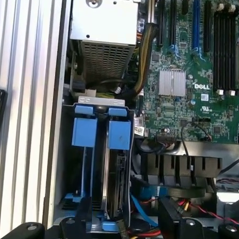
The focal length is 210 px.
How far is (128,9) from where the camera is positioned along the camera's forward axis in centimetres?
20.0

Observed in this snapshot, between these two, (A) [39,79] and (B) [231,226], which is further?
(A) [39,79]

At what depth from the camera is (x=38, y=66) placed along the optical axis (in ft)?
1.15

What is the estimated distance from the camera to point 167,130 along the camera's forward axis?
1.117ft

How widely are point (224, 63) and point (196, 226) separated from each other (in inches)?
13.33

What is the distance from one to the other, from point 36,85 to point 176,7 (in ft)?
0.89

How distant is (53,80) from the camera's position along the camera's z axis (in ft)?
1.15

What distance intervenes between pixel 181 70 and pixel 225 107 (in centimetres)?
9.6

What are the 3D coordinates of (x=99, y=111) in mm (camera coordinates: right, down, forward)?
(-20, -8, 206)

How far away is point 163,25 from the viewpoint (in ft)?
1.16

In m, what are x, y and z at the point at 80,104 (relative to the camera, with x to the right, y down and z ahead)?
(-0.036, -0.015, 0.197)

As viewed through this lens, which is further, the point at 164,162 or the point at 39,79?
the point at 39,79

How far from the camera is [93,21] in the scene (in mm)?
195

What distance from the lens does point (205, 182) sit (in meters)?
0.27

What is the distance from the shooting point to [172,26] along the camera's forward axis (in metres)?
0.35

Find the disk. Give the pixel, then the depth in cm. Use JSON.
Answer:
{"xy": [119, 170], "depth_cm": 19.8}

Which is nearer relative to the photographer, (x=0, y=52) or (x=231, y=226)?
(x=231, y=226)

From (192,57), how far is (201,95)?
66mm
